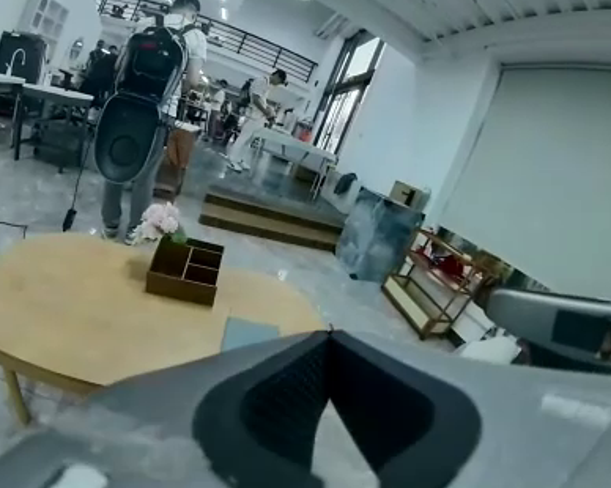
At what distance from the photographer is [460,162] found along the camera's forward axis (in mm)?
1922

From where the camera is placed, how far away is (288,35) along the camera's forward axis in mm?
4265

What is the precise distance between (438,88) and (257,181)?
2.66 meters

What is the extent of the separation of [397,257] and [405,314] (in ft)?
1.83

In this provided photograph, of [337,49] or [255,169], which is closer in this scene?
[255,169]

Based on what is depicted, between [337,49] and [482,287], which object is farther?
[337,49]

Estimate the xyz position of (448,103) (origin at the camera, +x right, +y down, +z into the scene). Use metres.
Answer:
(1.505, -1.460, 1.988)

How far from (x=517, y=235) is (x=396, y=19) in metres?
2.76

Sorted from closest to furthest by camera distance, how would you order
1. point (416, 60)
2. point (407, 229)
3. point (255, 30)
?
point (407, 229) → point (416, 60) → point (255, 30)

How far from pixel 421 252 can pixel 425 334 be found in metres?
0.80

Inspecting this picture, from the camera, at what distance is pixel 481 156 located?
1.79 metres

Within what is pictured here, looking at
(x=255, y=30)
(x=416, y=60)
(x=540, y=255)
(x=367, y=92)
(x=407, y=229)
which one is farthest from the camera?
(x=255, y=30)

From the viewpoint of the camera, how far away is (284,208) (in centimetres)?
269.7

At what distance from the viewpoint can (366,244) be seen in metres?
2.08

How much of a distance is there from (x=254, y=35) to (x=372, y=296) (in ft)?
19.27

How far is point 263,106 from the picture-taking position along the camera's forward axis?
2.98 meters

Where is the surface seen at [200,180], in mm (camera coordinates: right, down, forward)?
(-1234, -722, 2608)

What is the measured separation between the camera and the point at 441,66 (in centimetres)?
205.1

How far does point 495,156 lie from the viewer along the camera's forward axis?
1.66m

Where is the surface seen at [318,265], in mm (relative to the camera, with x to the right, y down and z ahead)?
(123, 199, 2205)

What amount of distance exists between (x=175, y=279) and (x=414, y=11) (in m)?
3.25

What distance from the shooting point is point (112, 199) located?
1389 mm

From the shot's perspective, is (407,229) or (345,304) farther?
(407,229)
